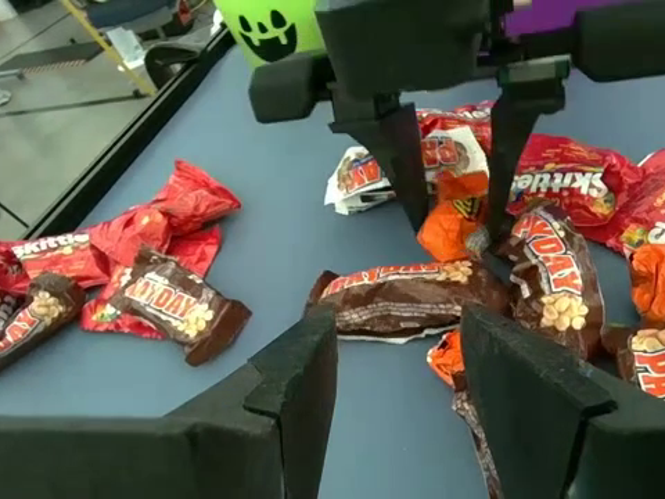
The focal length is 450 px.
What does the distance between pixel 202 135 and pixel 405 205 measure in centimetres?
25.2

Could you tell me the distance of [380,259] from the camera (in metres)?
0.252

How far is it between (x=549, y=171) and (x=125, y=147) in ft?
1.174

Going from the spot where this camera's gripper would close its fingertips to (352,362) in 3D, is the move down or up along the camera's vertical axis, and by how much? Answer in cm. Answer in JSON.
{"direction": "down", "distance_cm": 3.3}

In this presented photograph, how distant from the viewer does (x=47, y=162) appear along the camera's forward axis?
2675 millimetres

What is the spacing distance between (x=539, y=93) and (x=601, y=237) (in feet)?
0.276

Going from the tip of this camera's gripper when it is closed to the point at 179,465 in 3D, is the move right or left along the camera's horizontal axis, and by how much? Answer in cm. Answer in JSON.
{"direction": "left", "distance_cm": 2.8}

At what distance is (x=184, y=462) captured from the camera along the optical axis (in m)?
0.036

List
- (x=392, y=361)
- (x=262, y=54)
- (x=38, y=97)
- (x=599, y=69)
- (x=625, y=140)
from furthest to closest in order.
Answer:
(x=38, y=97), (x=262, y=54), (x=625, y=140), (x=392, y=361), (x=599, y=69)

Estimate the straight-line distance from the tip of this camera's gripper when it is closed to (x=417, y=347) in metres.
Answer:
0.105

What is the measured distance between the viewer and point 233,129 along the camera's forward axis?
40.9cm

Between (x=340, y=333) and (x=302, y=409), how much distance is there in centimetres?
15.3

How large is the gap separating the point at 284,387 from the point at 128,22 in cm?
311.6

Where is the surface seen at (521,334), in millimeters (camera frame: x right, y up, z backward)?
(36, -16, -83)

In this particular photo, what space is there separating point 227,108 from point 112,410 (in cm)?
30.3

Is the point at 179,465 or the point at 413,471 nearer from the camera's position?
the point at 179,465

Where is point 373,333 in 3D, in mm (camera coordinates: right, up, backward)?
(20, -41, -218)

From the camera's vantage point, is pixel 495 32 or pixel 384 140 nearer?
pixel 495 32

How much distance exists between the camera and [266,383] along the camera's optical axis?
0.068 metres

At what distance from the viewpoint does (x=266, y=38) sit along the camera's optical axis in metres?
0.419

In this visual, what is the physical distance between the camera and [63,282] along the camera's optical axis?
0.286 meters

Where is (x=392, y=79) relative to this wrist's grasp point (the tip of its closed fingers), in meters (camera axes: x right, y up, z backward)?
(0.005, 0.079, -0.046)

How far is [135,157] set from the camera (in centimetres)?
42.4

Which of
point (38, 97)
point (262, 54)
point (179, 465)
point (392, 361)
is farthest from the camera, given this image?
point (38, 97)

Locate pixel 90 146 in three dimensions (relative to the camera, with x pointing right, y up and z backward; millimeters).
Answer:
(-1391, 595, -2666)

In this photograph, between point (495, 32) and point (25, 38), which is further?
point (25, 38)

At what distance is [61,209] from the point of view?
36.2 cm
